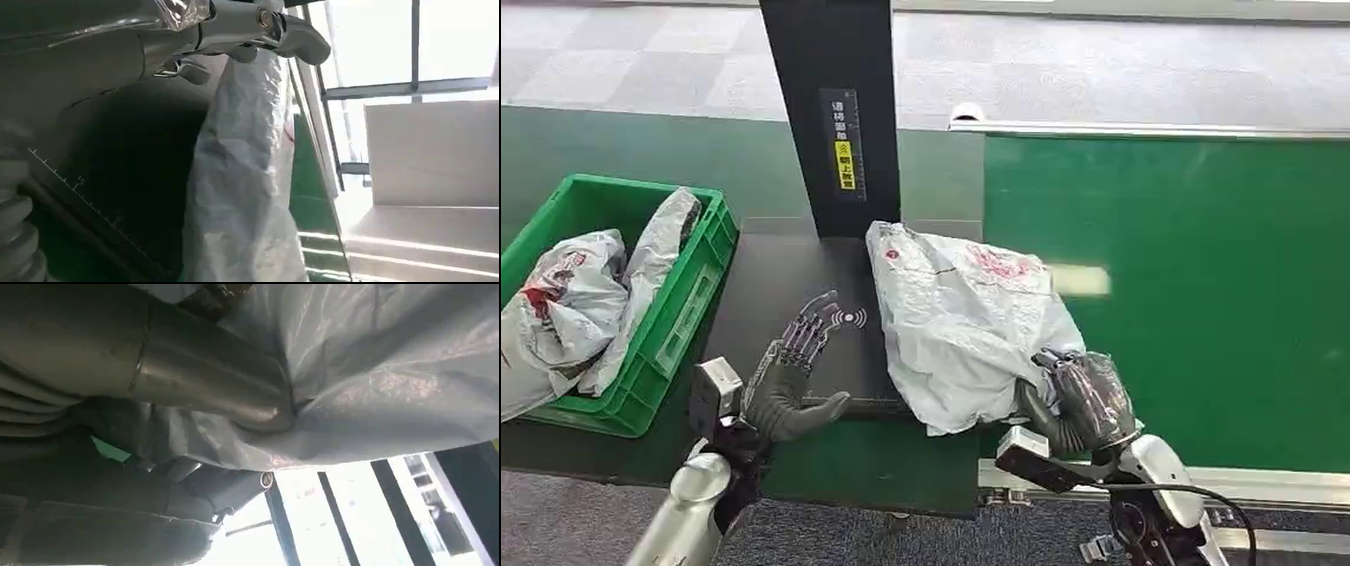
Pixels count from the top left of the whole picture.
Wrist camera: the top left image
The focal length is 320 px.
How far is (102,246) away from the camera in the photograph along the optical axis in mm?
226

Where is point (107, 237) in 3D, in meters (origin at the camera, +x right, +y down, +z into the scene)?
(-0.102, 0.070, 0.227)

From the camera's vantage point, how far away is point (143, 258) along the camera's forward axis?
0.254 m

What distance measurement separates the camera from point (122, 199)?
0.783 feet

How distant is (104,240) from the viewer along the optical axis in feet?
0.741

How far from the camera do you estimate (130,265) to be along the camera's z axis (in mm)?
244

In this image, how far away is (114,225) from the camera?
23.1 centimetres

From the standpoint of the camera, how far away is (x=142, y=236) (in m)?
0.254

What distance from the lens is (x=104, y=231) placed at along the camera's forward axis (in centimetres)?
22.5

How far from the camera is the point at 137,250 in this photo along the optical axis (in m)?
0.249
